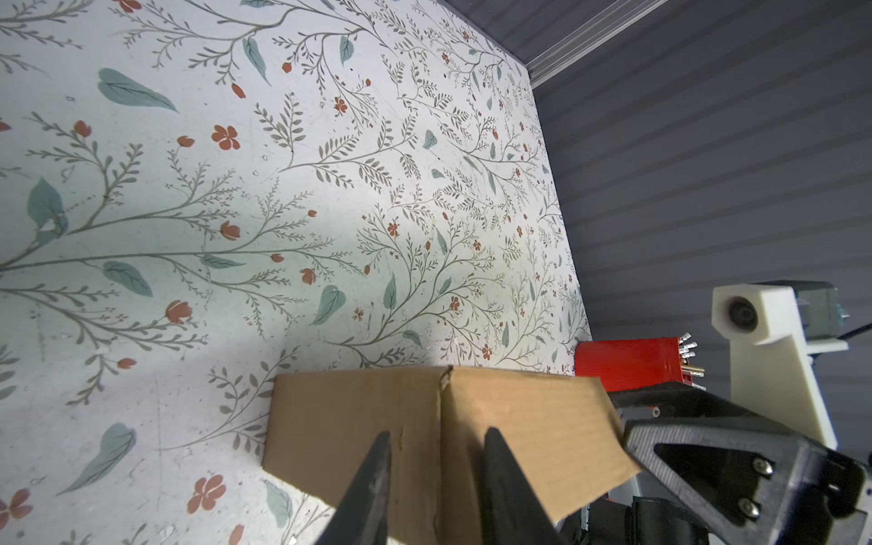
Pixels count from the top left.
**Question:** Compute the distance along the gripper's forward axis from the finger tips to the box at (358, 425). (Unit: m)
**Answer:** 0.029m or so.

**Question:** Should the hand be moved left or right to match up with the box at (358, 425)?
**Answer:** Left!

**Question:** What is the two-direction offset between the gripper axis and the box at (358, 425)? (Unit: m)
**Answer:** The gripper should go 0.032m to the left and 0.026m down.

